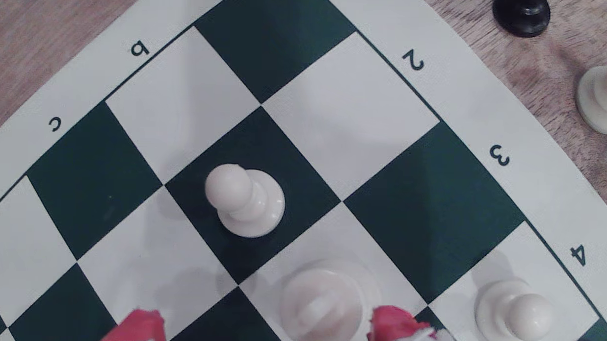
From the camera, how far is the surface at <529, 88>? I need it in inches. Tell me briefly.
6.7 in.
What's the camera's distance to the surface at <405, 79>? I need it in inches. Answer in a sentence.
It's 6.9 in away.
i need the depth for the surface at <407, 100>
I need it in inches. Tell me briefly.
Depth: 6.8 in.
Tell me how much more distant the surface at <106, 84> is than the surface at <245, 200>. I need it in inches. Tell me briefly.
by 1.6 in
